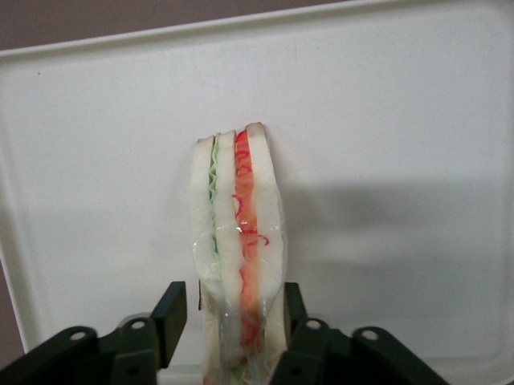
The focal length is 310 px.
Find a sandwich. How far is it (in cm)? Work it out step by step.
Position in the image: (237, 233)
Edges: (193, 259), (285, 251)
Apparent span = √((285 − 193)² + (259 − 251)²) = 92 px
Real span ≈ 4.7 cm
Distance = focal length × real span ÷ apparent span = 310 × 4.7 ÷ 92 = 15.8 cm
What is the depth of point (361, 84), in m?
0.20
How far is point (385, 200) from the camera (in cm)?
21.2
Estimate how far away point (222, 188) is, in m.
0.18
